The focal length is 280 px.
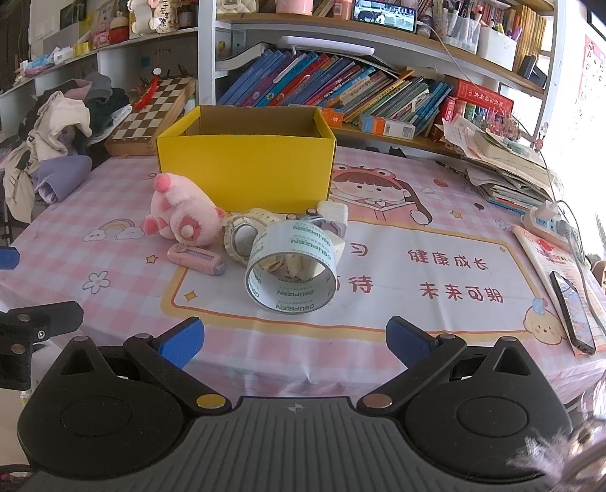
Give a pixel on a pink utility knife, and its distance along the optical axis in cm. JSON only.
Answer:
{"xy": [197, 259], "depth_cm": 30.1}

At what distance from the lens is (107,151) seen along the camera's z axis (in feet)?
1.811

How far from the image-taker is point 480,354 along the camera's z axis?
0.240ft

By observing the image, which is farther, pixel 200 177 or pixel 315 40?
pixel 315 40

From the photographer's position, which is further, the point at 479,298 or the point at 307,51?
the point at 307,51

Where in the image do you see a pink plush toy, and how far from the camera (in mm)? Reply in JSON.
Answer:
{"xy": [182, 218], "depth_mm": 298}

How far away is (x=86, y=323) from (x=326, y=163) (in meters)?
0.348

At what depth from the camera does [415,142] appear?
2.160ft

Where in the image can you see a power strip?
(545, 223)

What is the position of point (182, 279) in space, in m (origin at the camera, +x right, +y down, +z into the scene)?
(-0.123, 0.030, 0.295)

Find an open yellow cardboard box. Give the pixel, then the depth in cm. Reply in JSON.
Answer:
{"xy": [246, 172], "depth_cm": 36.0}

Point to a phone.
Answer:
(572,310)

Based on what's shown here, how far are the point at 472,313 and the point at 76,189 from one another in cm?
70.6

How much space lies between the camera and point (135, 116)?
567mm

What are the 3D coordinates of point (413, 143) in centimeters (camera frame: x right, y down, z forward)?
(31.2, -28.4, 65.4)

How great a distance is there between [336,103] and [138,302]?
67.7cm

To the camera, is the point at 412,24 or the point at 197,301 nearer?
the point at 197,301

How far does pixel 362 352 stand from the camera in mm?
244

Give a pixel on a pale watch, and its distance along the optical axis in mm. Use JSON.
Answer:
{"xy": [244, 237], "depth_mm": 310}

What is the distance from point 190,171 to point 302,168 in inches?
5.93

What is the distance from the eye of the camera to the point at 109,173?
1.616 feet

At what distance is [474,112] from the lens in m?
0.664

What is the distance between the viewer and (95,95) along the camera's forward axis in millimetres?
521
